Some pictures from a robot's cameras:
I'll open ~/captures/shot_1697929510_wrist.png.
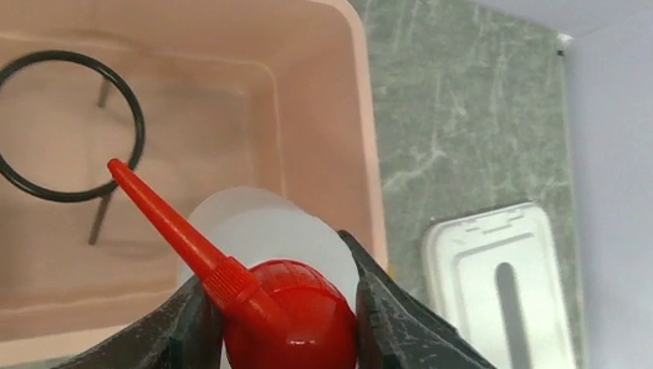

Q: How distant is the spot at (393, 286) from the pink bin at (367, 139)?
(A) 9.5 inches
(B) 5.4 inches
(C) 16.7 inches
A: A
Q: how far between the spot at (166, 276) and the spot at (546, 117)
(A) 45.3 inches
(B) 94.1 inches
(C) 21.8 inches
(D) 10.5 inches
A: C
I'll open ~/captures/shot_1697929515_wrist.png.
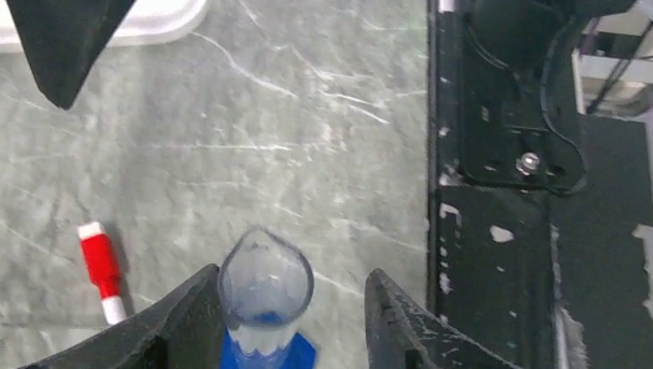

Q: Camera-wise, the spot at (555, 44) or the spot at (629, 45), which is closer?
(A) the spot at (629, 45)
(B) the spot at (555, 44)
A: B
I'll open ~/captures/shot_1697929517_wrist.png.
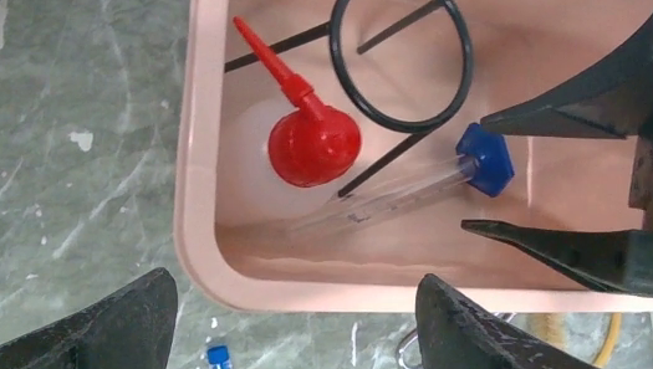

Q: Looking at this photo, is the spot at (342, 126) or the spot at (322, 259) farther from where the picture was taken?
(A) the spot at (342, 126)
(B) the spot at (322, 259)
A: B
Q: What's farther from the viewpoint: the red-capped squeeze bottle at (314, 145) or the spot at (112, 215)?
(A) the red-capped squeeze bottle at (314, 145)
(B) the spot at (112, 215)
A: B
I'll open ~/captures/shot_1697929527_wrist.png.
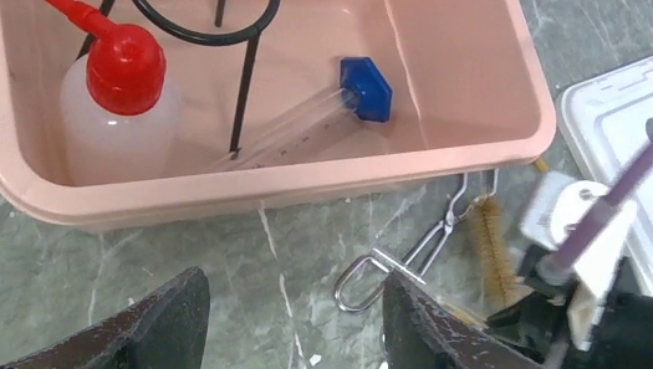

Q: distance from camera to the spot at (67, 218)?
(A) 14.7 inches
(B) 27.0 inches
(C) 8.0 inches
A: C
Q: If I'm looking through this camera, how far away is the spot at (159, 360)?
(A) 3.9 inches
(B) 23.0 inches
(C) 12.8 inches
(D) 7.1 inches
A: A
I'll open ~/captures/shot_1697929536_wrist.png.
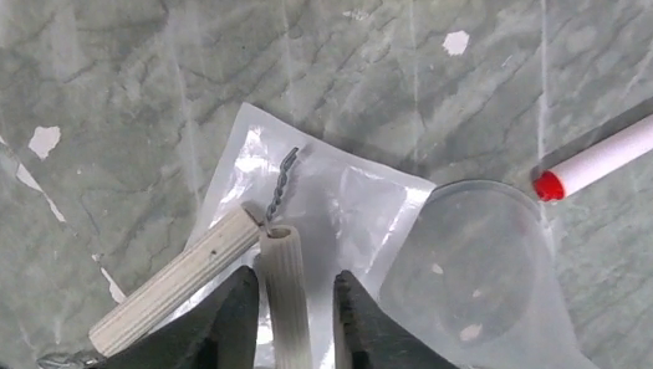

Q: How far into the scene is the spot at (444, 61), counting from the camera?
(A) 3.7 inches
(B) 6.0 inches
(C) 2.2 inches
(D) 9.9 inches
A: B
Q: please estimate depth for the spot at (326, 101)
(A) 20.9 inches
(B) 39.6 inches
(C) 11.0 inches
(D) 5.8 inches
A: D
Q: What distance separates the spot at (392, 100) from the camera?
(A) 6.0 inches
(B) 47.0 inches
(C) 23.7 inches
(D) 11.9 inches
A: A
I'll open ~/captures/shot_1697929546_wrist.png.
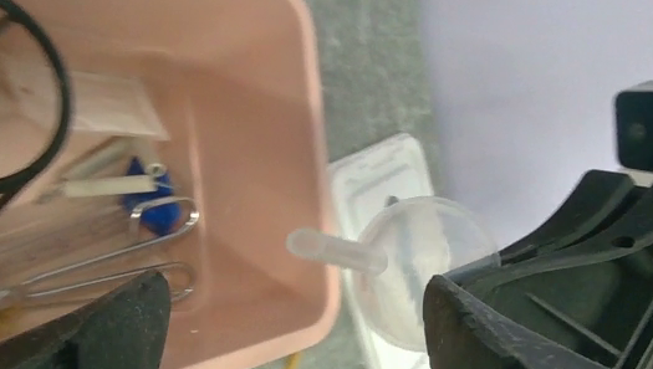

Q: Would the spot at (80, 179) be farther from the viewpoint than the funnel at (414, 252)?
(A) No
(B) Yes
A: B
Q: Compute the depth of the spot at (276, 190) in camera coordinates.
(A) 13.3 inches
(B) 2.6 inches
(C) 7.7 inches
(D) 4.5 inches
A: A
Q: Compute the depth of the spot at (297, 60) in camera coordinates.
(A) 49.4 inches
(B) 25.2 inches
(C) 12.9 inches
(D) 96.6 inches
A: C
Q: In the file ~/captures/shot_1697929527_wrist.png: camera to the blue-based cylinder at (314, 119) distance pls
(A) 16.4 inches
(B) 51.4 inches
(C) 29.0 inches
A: A
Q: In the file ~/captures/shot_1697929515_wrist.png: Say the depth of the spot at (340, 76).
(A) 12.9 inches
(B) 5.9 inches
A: A
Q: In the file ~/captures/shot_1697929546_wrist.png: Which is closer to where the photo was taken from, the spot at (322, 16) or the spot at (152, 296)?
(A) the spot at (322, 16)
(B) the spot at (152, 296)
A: B
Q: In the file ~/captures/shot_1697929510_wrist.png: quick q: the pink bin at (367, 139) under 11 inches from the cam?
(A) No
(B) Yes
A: A
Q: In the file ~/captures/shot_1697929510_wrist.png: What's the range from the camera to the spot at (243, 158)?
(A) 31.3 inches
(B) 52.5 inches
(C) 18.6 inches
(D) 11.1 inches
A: C
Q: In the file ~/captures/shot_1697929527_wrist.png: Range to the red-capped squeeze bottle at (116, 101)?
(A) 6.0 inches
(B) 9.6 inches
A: B
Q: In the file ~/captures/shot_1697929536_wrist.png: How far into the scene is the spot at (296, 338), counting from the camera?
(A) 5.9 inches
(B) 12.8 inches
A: A
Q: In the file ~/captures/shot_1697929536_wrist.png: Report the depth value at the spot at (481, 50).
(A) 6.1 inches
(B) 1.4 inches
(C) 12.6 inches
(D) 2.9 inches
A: A
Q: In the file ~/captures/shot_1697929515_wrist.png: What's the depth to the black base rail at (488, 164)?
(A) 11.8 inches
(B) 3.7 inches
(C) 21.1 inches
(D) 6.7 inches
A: A
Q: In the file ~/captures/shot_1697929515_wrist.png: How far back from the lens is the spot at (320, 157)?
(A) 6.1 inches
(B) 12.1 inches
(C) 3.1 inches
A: B
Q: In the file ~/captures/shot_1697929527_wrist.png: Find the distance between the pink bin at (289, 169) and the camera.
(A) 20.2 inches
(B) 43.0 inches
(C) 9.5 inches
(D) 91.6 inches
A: C
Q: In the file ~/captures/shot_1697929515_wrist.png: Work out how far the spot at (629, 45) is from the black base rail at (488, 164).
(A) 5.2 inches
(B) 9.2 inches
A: A
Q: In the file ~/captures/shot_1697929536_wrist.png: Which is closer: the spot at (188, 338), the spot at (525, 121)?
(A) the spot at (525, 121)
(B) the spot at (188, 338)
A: B
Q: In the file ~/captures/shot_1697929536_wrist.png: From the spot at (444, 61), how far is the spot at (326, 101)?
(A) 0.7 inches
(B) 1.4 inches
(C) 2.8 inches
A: B
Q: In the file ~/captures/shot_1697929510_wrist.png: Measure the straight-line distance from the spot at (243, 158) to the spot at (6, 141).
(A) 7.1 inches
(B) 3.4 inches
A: A
